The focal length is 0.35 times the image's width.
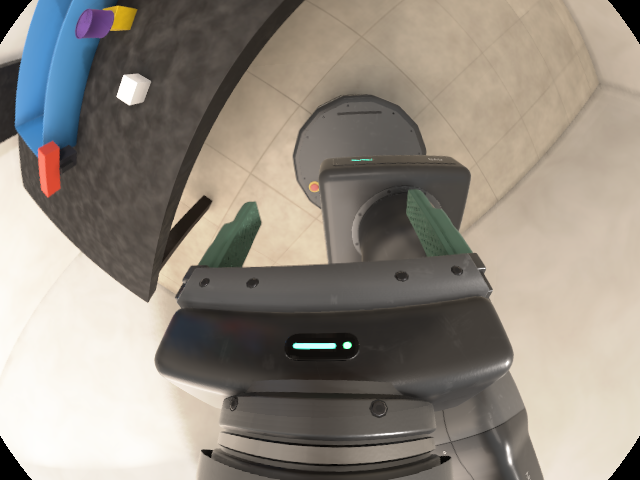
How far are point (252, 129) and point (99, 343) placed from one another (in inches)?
78.51

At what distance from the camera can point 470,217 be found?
1.231 meters

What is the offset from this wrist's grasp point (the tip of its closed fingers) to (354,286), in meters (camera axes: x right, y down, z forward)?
(0.002, 0.039, -0.093)

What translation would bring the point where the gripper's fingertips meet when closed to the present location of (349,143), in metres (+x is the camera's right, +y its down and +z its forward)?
(0.103, -0.342, 0.640)

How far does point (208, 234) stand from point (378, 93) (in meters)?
1.327

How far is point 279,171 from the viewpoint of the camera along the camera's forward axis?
1.139m

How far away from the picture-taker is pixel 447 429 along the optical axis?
12.0 centimetres

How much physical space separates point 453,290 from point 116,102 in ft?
2.102

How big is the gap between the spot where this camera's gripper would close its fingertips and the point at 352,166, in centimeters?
19.2

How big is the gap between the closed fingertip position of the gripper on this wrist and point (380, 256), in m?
0.149

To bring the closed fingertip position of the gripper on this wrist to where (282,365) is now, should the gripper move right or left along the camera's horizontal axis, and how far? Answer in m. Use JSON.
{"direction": "left", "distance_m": 0.018}

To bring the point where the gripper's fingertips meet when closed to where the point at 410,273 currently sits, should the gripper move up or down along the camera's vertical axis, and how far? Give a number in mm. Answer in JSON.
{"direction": "down", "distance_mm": 36}

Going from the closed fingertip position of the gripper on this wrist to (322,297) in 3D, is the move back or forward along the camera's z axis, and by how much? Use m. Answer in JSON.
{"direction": "back", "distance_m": 0.095}

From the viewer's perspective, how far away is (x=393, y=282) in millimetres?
68

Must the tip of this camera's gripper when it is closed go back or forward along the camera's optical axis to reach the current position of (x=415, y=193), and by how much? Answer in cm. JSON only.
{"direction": "back", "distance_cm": 1.8}

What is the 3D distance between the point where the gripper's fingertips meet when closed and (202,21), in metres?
0.422

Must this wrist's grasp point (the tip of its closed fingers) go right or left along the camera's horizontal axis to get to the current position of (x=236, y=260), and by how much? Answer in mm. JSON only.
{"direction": "left", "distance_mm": 57}

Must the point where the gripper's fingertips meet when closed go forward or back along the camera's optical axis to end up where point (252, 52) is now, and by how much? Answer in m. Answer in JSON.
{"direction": "forward", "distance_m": 0.141}

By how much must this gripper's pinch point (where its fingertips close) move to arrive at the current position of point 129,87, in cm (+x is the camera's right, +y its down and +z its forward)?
(-36.8, -26.3, 8.5)

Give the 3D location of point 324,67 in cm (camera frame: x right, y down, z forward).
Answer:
(2.0, -77.8, 81.4)
